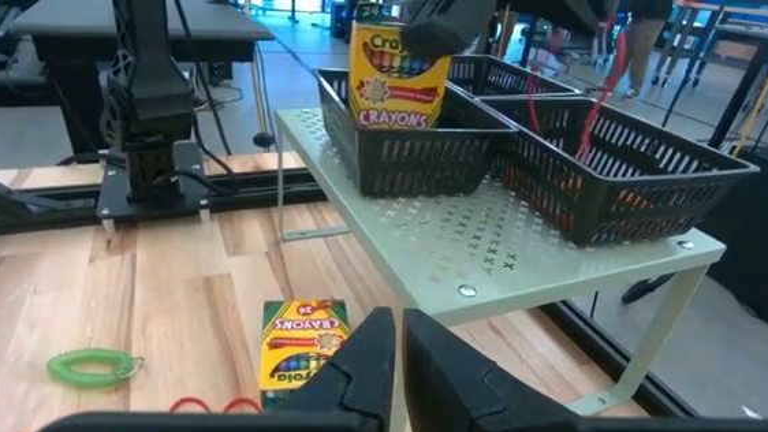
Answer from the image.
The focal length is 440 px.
> Give an estimate of the overall length of the green coil.
(A) 7 cm (B) 4 cm (C) 1 cm (D) 2 cm
(A)
> Let me check the distance from the green coil at (125, 364) to the crayon box at (398, 79).
(A) 56 cm (B) 17 cm (C) 31 cm (D) 103 cm
(C)
